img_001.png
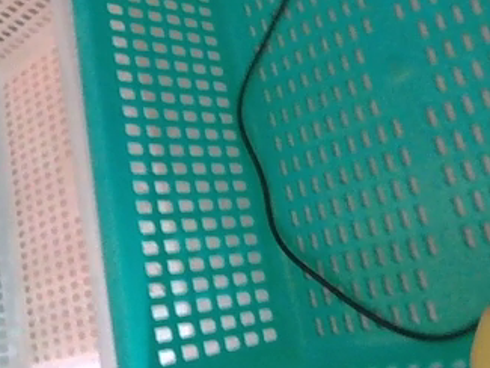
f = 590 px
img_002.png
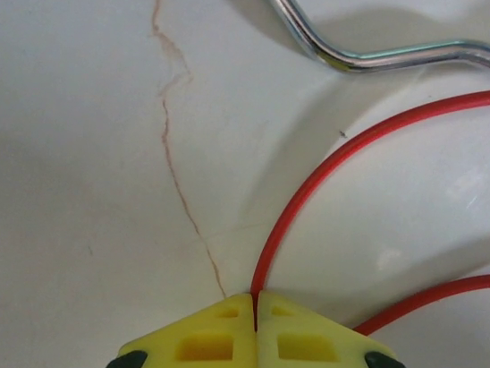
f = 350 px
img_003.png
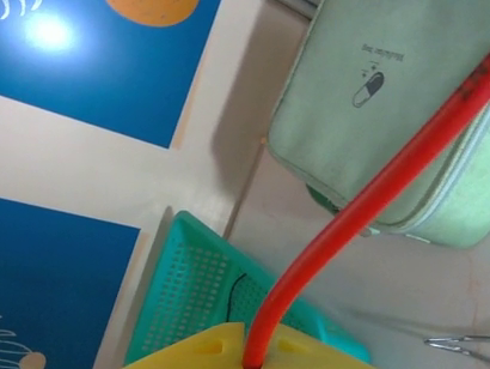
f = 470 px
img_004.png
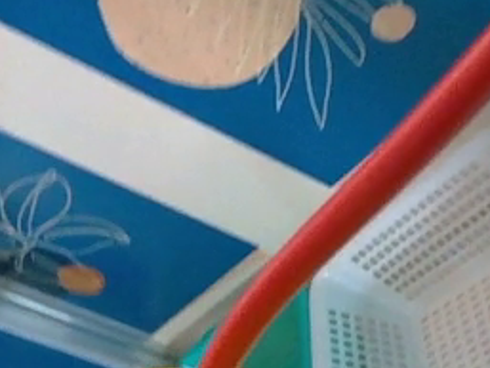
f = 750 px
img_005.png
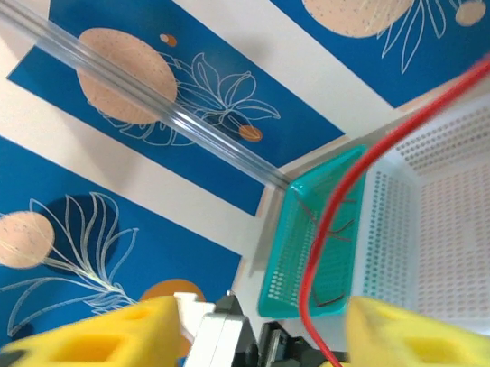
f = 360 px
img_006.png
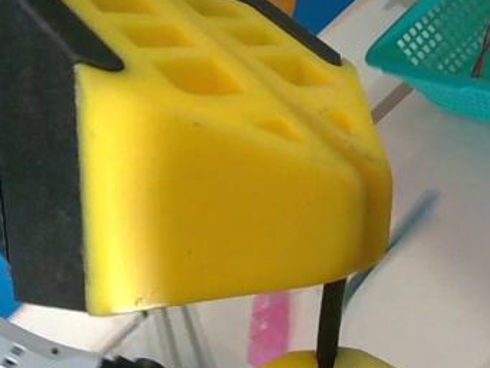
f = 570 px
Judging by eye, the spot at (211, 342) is 66.4 centimeters from the camera.
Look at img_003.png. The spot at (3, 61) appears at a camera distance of 55.5 centimeters.
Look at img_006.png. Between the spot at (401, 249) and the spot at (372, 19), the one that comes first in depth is the spot at (401, 249).
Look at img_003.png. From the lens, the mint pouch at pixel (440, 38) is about 36.7 centimeters away.
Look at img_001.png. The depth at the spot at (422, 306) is 30.6 centimeters.
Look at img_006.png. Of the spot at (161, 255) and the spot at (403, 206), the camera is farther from the spot at (403, 206).
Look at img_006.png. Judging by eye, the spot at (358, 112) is 8.9 centimeters from the camera.
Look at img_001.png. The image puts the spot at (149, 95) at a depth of 32.7 centimeters.
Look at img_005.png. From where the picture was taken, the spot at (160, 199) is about 80.7 centimeters away.
